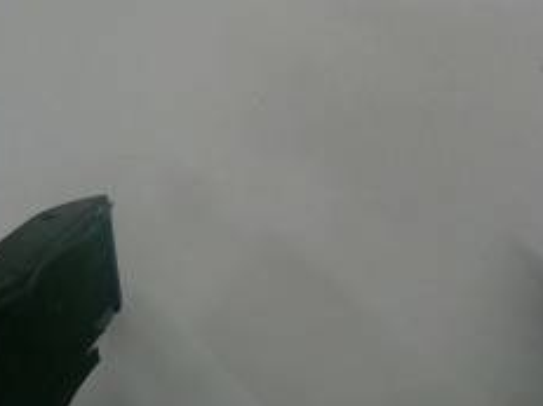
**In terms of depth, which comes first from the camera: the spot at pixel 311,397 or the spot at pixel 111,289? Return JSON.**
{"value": "spot at pixel 111,289"}

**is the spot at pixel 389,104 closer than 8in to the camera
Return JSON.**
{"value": true}

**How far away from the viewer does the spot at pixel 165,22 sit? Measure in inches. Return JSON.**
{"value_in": 6}

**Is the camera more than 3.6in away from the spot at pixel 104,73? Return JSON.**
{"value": true}

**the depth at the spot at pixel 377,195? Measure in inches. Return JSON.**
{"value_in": 5}

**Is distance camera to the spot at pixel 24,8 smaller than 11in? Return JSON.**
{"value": true}

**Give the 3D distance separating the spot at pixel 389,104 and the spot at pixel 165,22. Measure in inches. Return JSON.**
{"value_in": 3}

